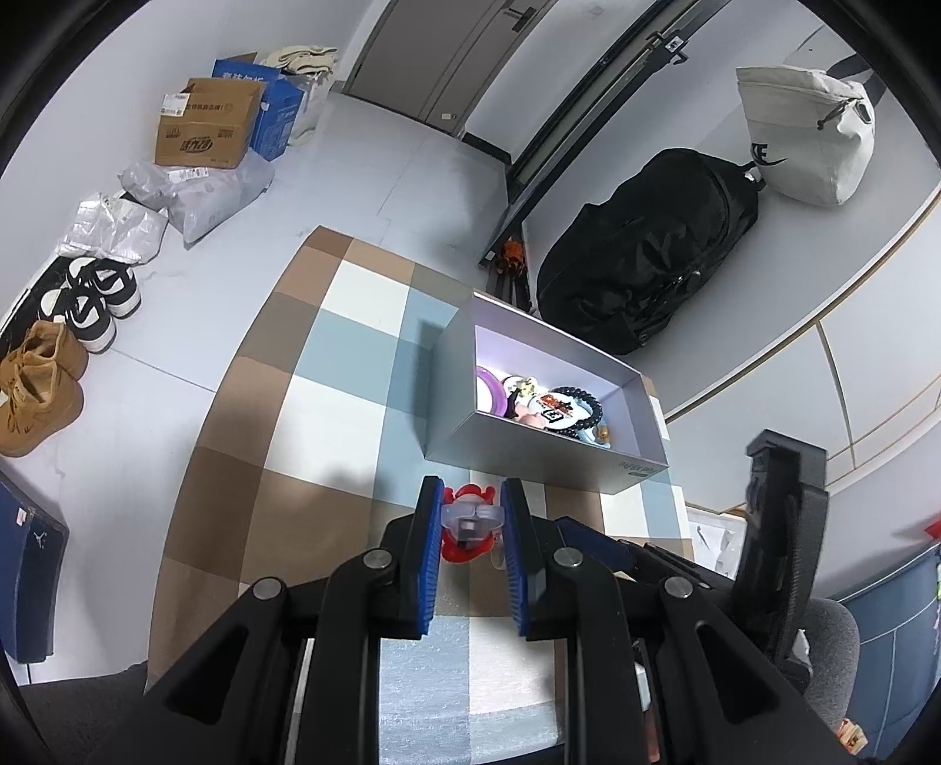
If the black bag at column 612, row 282 slid sideways at a constant speed, which way, right or left, would get it out of the photo sooner?
right

If this image were split down the middle into two tiles, which tile would lack the black bag at column 612, row 282, left or right?
left

